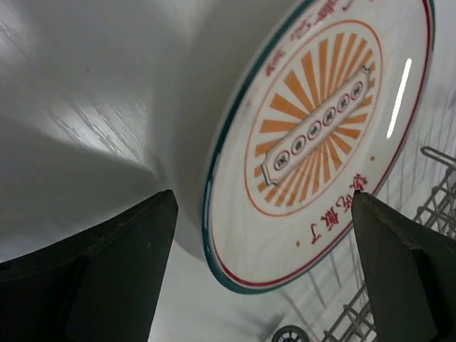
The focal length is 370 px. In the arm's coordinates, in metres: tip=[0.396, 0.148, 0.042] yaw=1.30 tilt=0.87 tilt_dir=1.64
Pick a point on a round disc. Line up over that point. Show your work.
Round disc: at (319, 119)
Going straight down, the gripper lands at: (221, 173)
Gap right in the image ≈ 0.077 m
Gap up in the image ≈ -0.007 m (measured parallel to the ground, though from here the point appears above the landing spot)
Image right, in the arm's axes = (cos(yaw), sin(yaw)) = (cos(1.30), sin(1.30)) = (0.267, 0.964)
Image up, in the arm's axes = (-sin(yaw), cos(yaw)) = (-0.964, 0.267)
Move = gap right × image right + gap up × image up = 0.077 × (0.267, 0.964) + (-0.007) × (-0.964, 0.267) = (0.027, 0.072) m
New position = tip + move = (0.396, 0.148) + (0.027, 0.072) = (0.423, 0.220) m
Length of the move = √(0.027² + 0.072²) = 0.077 m
Lined up to begin with (within 0.02 m)? 0.077 ≥ 0.02, so no
